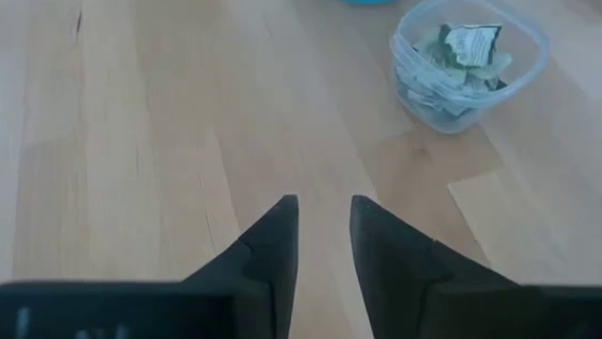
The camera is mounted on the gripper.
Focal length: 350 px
(1) Can you see whether the spot at (456, 225) or the spot at (342, 122) is farther from the camera?
Solution: spot at (342, 122)
(2) Find the distance between the spot at (342, 122) and the spot at (87, 204). (in mm) No need to be exact.
Solution: 185
(3) Tell me the distance between the camera and the spot at (111, 42). (in mm) No need to be exact.
Solution: 298
(4) What is the Euclidean distance between the spot at (194, 3) and the spot at (384, 27)? (in mm) No need to be exact.
Solution: 177
(5) Does the spot at (384, 27) or the spot at (204, 161) sit farther from the camera?
Solution: spot at (384, 27)
(6) the depth at the spot at (87, 204)? (in mm) No need to be exact.
Solution: 229
(7) what is distance of the spot at (194, 3) to the camera
(in mm) No need to be exact.
Solution: 322
(8) I'm wondering how far the spot at (204, 161) is from the spot at (456, 225). (in mm) No need to be exact.
Solution: 172
